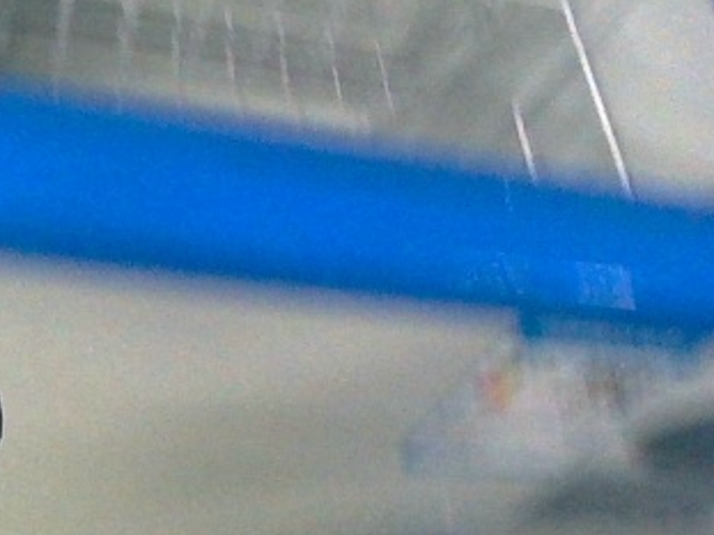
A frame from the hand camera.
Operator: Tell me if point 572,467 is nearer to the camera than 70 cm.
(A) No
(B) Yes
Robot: B
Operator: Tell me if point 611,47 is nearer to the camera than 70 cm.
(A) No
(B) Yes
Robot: B
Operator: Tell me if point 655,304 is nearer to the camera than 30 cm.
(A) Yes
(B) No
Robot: A
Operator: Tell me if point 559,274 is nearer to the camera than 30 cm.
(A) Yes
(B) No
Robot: A
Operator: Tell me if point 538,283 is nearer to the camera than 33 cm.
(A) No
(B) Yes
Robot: B
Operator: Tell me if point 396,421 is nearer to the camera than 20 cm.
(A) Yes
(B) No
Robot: B
